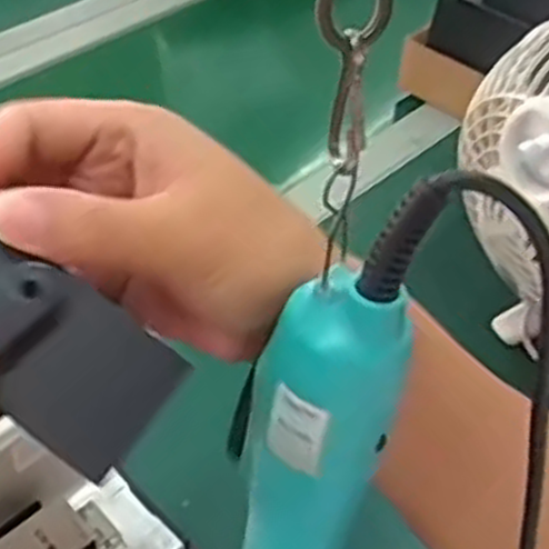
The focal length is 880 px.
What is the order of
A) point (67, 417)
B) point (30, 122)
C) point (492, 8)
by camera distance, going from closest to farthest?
1. point (67, 417)
2. point (30, 122)
3. point (492, 8)

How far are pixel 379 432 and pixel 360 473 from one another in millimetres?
18

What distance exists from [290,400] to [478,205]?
339 mm

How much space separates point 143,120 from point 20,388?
9.0 centimetres

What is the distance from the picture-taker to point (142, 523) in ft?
1.335

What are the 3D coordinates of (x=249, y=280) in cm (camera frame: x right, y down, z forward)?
(-0.8, 0.1, 26.0)

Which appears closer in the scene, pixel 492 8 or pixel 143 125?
pixel 143 125

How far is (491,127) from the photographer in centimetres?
52.4

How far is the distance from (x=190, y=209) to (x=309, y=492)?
0.329ft

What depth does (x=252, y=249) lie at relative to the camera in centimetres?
26.2

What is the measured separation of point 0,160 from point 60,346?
5.8 cm

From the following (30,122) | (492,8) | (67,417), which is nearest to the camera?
(67,417)

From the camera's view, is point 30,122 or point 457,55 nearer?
point 30,122

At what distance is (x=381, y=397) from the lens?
0.869 feet

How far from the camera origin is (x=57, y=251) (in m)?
0.236

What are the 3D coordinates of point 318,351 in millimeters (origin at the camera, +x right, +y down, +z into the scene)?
(12, 21, 247)

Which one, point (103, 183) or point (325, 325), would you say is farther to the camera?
point (103, 183)

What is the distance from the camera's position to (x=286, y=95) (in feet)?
3.482

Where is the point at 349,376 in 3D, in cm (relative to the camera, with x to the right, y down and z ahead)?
(2.0, 2.7, 24.8)

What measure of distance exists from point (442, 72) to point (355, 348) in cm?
57.0

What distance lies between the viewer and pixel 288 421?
0.853 ft

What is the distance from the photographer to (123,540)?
1.315ft

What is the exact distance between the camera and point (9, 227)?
0.754 ft
